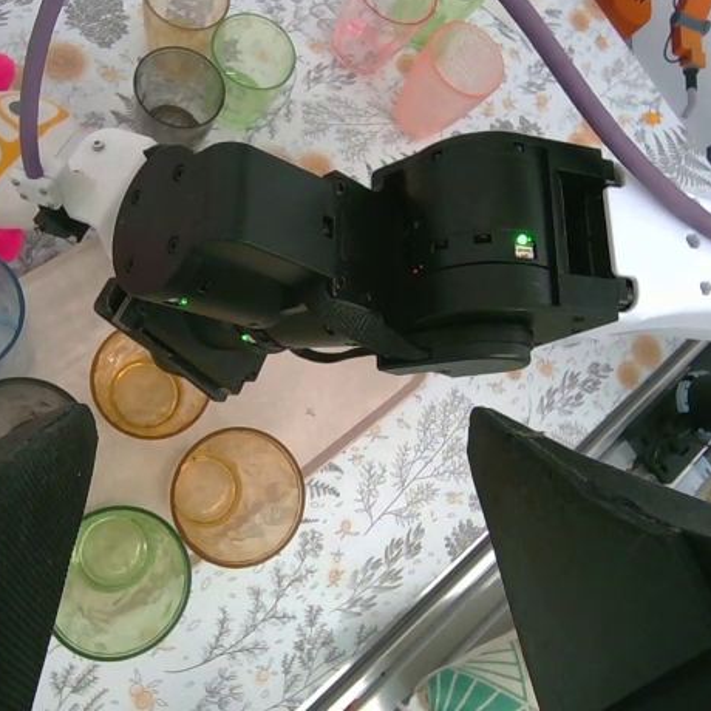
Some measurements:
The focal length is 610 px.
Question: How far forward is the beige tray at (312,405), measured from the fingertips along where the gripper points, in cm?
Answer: About 22.1 cm along the axis.

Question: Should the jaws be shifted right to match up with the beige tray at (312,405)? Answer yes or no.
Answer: yes

